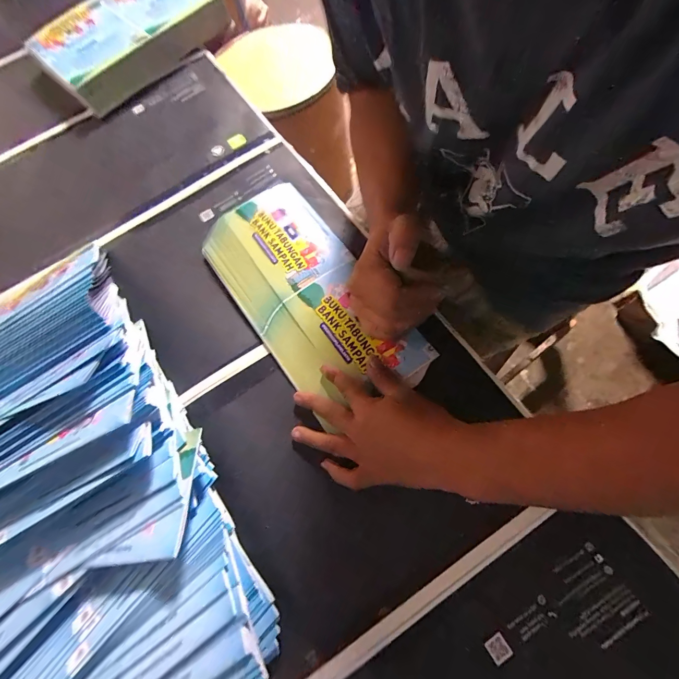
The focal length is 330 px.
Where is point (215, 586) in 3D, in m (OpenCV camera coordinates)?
(-0.101, 0.203, 0.272)

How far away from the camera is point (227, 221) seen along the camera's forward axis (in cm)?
43.1

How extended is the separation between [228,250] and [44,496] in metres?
0.307

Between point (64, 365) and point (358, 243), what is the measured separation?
1.181ft

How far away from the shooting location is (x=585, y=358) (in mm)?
1094

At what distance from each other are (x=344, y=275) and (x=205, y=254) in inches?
7.27

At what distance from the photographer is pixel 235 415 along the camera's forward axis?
361 millimetres

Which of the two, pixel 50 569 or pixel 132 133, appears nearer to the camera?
pixel 50 569

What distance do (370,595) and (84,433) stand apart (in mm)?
291

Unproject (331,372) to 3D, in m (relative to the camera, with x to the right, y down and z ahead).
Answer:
(-0.008, 0.035, 0.353)

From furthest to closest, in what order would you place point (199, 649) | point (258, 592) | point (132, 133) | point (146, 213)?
point (132, 133) > point (146, 213) > point (258, 592) > point (199, 649)

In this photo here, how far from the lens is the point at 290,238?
41.3cm

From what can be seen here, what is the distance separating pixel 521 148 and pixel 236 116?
0.465 metres

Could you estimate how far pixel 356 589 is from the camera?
29.7 centimetres

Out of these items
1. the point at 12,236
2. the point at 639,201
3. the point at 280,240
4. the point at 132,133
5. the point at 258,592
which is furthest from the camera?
the point at 12,236

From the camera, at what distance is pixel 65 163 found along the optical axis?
2.250ft

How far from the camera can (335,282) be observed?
0.387 meters

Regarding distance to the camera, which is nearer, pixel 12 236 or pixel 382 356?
pixel 382 356

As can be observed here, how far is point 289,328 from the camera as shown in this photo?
382mm

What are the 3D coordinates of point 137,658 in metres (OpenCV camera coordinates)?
(-0.159, 0.251, 0.261)

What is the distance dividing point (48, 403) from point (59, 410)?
11 mm

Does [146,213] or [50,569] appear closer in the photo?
[50,569]

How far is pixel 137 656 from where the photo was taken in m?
0.261
